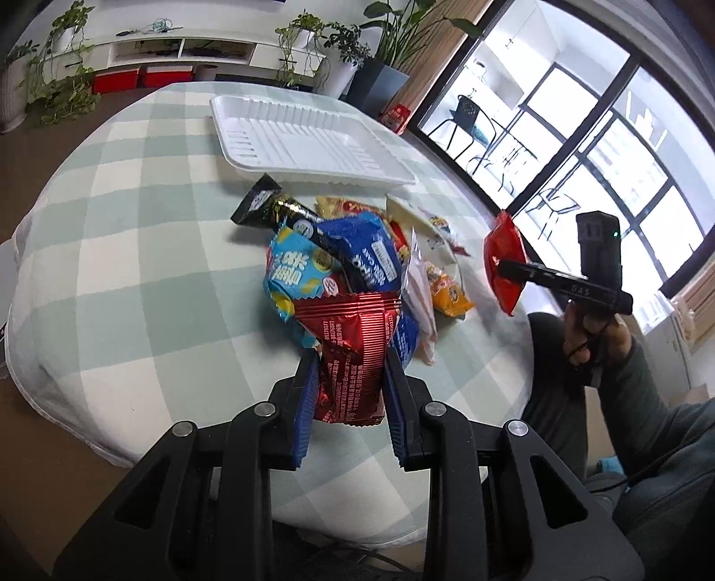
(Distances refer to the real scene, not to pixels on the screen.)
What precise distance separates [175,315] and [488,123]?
3.24 m

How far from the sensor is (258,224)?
0.21 m

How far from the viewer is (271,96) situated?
0.42 metres

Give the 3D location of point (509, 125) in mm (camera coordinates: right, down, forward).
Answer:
(2158, -2157, 2766)

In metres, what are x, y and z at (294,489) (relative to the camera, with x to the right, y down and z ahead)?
(-0.032, 0.119, 0.126)

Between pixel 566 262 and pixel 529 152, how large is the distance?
148.1cm

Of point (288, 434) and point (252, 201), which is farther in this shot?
point (252, 201)

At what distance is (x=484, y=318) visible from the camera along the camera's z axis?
12.06 inches

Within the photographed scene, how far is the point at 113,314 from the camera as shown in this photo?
0.432ft

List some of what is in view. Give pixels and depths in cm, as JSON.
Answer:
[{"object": "tabletop", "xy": [133, 250], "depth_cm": 16.2}]

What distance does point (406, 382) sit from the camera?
0.298 ft

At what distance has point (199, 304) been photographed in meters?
0.17

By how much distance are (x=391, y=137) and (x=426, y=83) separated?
2.39m

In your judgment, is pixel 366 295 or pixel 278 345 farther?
pixel 278 345

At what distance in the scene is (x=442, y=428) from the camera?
0.219 ft

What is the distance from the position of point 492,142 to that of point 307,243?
10.960 feet

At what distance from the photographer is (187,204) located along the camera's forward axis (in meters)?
0.21

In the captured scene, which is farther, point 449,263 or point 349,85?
point 349,85
